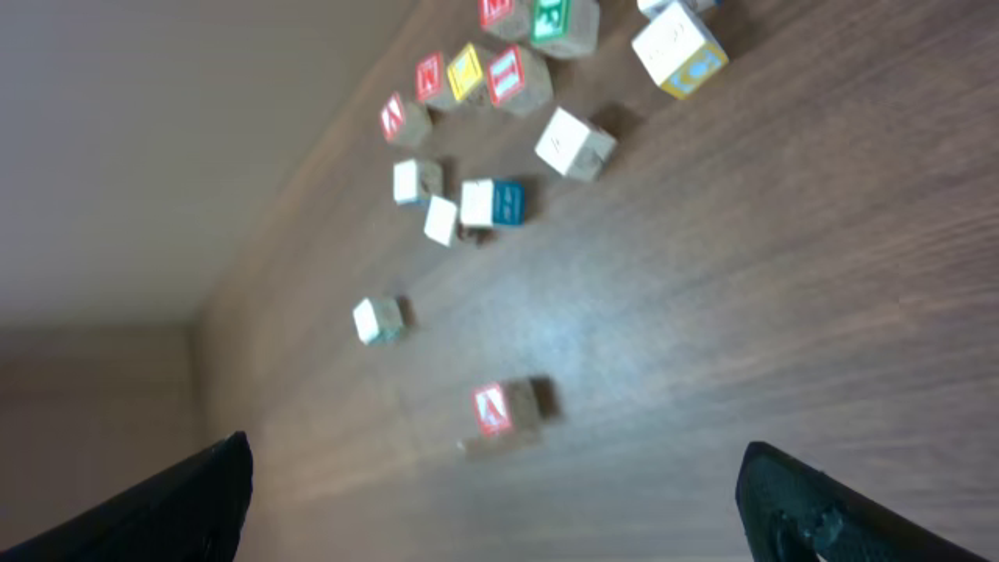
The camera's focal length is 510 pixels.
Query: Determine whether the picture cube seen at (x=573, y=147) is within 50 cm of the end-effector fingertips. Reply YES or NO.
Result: YES
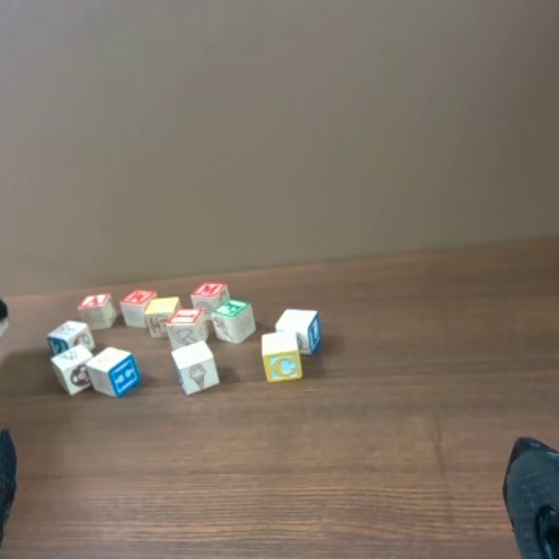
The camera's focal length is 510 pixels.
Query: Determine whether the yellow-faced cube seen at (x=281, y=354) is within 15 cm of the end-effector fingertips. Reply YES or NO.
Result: NO
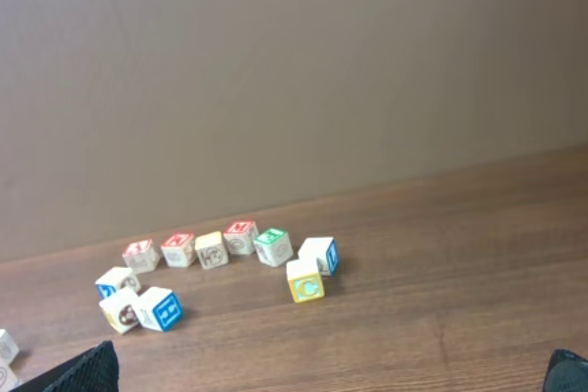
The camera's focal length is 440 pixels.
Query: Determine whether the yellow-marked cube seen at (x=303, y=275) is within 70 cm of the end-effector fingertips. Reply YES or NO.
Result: YES
